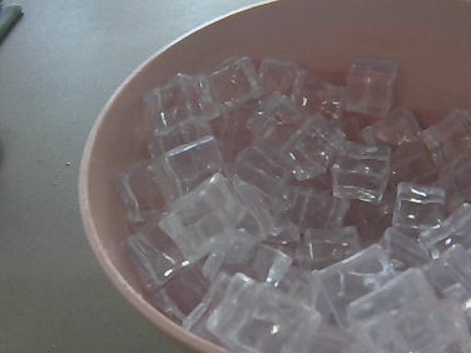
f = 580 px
Determine the physical width of the ice @ x=362, y=167. A rough figure will do.
Answer:
1 inch
How far away from the viewer does the ice @ x=362, y=167 sit? A rough figure will do.
Answer:
10 inches
